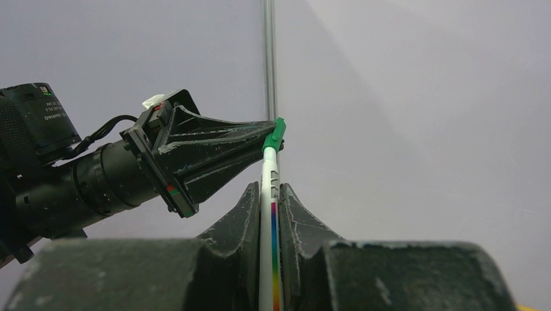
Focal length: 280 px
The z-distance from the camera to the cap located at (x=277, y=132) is 8 inches.
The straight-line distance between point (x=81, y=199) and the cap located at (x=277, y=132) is 6 inches.
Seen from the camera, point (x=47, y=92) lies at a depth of 9 inches.
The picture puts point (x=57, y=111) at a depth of 9 inches.
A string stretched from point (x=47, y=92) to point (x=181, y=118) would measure 4 inches.
